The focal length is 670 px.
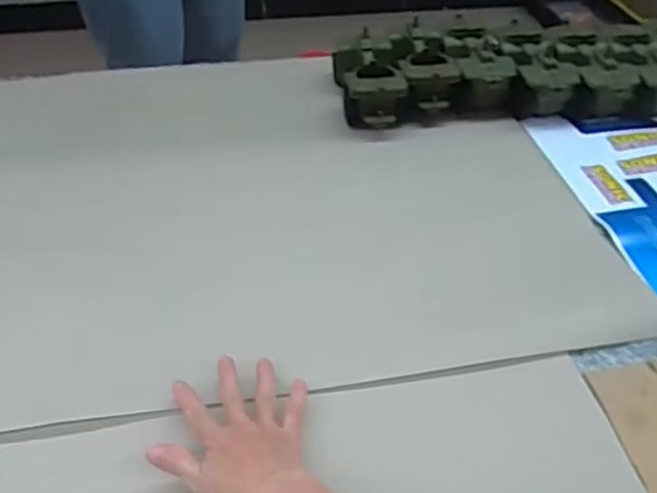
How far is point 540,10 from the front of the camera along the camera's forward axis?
264.9 centimetres

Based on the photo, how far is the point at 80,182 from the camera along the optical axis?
32.83 inches

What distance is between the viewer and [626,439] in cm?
54.9

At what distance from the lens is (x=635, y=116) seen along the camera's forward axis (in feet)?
2.94

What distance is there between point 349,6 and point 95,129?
1885mm

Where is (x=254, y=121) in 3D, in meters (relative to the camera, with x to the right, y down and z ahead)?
(-0.104, -0.176, 0.939)

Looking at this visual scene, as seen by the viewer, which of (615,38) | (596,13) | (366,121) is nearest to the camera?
(366,121)

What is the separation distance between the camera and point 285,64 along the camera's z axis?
1.01 m

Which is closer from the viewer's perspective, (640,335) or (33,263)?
(640,335)

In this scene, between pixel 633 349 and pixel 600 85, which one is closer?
pixel 633 349

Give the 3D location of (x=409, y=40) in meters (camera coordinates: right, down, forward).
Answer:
(0.115, -0.290, 0.938)

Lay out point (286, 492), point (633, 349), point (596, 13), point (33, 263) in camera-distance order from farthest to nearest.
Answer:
point (596, 13), point (33, 263), point (633, 349), point (286, 492)

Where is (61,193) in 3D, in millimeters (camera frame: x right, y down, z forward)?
(-326, -65, 812)

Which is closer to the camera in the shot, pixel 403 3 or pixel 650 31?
pixel 650 31

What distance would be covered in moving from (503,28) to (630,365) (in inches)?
22.12

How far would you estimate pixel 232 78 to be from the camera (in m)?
1.01

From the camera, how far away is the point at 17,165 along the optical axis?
83.2 cm

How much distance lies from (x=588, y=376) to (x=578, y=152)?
0.36 m

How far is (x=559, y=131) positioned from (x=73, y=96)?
0.68 m

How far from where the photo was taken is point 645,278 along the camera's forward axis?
694 millimetres

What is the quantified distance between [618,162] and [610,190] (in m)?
0.06

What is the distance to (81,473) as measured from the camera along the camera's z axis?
0.57 m

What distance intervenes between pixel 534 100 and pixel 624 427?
47.2 centimetres
